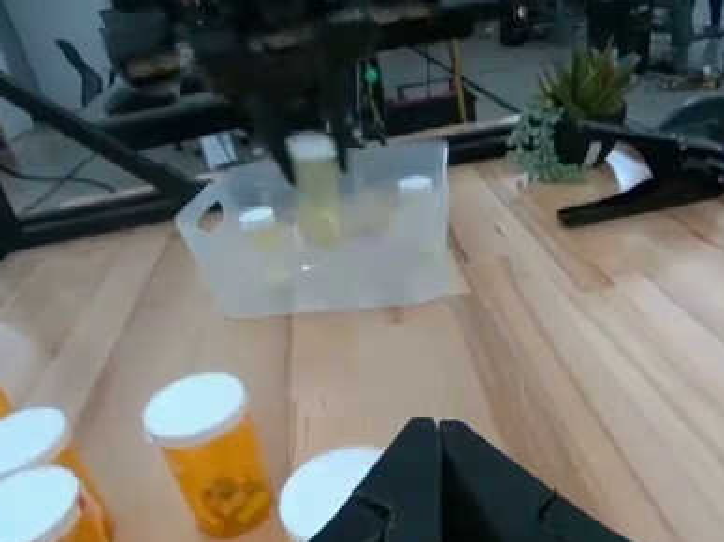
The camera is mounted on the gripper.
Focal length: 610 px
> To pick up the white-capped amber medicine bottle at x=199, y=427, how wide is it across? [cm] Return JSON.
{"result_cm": 3.9}
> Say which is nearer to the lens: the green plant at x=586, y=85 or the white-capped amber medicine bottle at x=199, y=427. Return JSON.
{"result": "white-capped amber medicine bottle"}
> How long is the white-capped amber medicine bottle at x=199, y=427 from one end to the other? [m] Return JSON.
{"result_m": 0.077}
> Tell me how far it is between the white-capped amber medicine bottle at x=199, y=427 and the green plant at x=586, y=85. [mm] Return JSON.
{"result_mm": 516}
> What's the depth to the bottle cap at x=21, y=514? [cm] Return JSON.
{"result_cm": 22.0}
